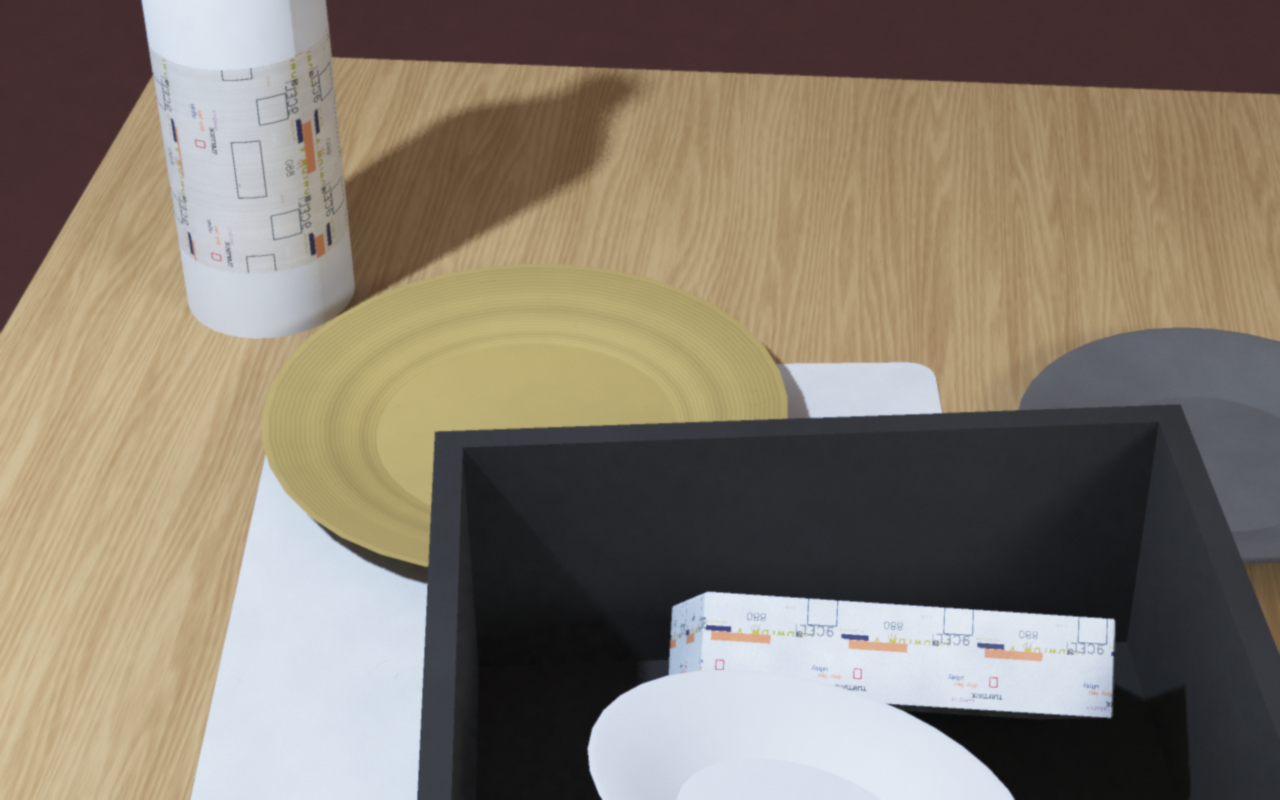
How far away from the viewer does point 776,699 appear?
84.3 centimetres

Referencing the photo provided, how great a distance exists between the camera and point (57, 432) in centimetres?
113.2

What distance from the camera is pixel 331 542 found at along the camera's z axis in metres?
1.06

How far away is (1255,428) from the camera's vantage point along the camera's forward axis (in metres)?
1.11

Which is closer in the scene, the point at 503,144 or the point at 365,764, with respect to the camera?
the point at 365,764

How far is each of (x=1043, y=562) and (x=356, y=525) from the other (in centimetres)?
30.6

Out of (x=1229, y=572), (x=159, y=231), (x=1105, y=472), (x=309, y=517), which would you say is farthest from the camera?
(x=159, y=231)

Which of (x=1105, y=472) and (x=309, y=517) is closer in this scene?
(x=1105, y=472)

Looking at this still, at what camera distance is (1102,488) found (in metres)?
0.94

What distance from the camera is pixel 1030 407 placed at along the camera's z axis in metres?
1.11

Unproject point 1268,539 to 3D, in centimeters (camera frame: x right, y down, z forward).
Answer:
(28.1, 6.2, 103.7)

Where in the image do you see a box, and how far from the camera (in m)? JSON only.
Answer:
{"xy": [907, 653], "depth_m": 0.859}

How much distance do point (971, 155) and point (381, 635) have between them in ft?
1.68

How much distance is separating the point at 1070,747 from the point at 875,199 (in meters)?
0.44

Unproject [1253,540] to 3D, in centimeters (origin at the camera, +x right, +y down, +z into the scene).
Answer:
(27.4, 6.3, 103.6)

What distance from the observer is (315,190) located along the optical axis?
1.16 metres

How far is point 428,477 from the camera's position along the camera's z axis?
1.09 meters

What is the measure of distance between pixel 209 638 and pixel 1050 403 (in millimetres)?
412
